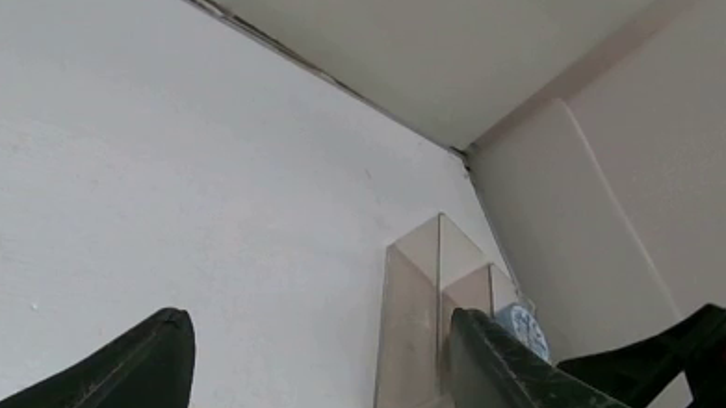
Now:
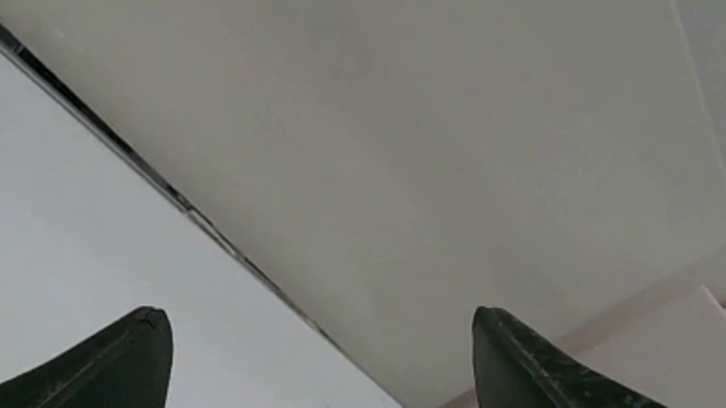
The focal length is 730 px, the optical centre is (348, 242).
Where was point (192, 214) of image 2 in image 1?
out of view
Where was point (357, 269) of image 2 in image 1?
[370, 2]
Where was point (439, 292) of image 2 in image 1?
[469, 10]
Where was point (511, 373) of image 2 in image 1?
on the gripper
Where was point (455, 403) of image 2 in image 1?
[497, 128]
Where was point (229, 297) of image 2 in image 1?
[229, 73]
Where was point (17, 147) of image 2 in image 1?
out of view
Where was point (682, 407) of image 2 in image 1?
out of view
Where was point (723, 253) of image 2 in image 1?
out of view
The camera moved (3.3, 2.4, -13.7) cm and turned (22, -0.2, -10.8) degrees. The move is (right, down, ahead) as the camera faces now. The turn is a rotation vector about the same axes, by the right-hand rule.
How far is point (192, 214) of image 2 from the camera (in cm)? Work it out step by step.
Match in image 1: out of view, so can't triangulate
Depth by eye ≈ 84.0 cm
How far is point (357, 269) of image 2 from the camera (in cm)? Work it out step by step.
Match in image 1: (370, 2)
Lens distortion: small
Without the rotation = (370, 2) rotated by (-22, 0.2, 10.8) degrees = (388, 297)
Disparity in x = 388 - 357 = 31 px
Pixels from centre = 388 - 348 = 40 px
Depth = (focal length × move right - pixels from centre × move ahead) / disparity = (730 × 3.3 - 40 × (-13.7)) / 31 = (2409 - (-548)) / 31 = 2957 / 31 = 95.4 cm
